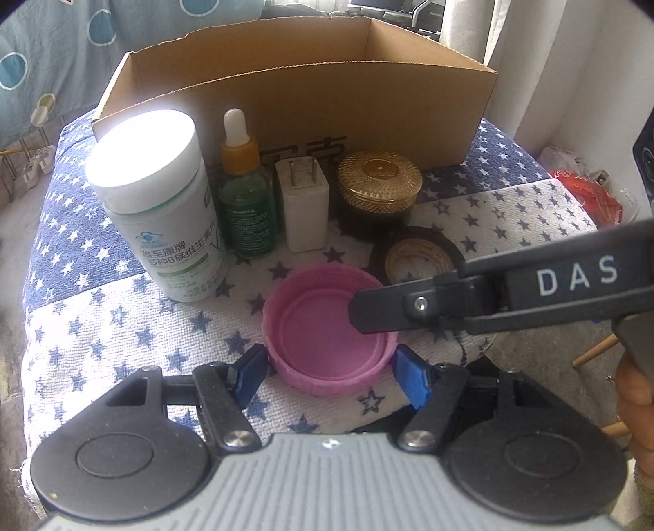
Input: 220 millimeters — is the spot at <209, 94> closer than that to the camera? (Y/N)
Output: Y
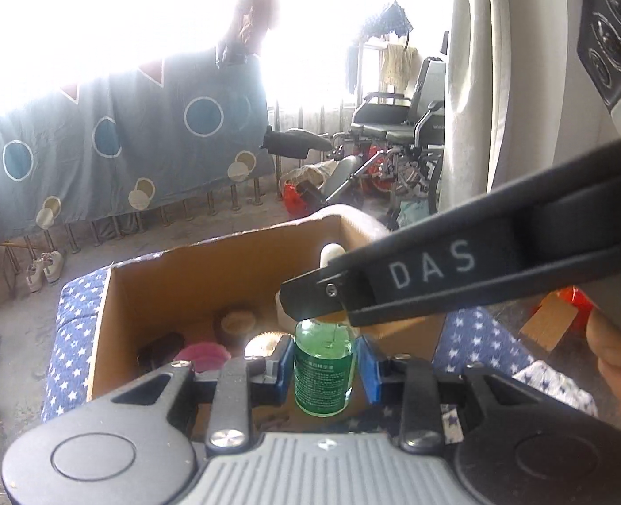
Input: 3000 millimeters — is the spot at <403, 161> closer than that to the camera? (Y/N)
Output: Y
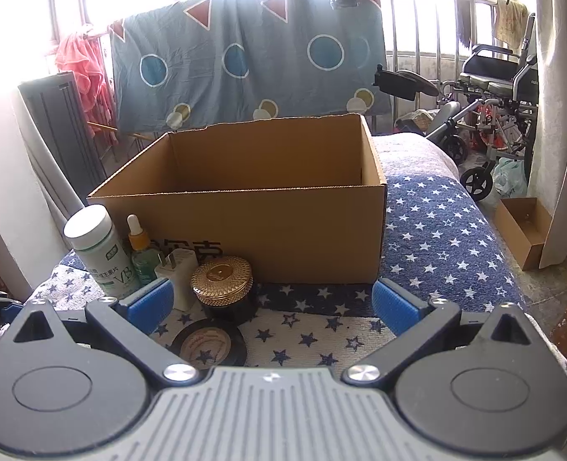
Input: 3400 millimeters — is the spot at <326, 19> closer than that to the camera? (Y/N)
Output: Y
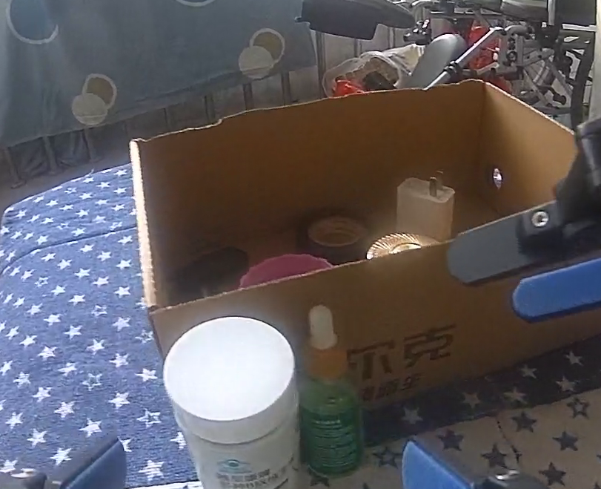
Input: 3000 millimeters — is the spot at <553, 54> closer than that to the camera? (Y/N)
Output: Y
